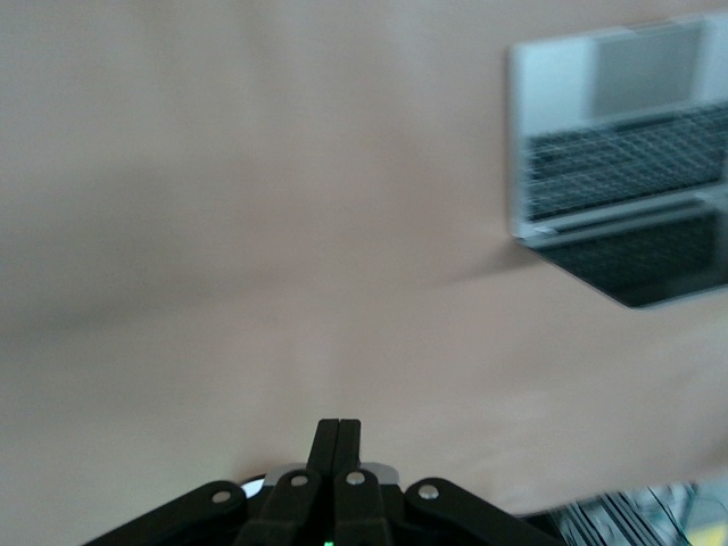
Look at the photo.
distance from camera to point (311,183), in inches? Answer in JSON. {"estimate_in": 18.2}
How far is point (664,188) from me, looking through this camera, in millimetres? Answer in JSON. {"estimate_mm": 539}
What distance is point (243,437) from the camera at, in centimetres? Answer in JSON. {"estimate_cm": 59.3}
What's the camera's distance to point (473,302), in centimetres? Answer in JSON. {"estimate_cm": 56.6}
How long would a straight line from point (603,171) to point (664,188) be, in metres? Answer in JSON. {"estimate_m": 0.094}
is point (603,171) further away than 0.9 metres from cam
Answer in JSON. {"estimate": false}
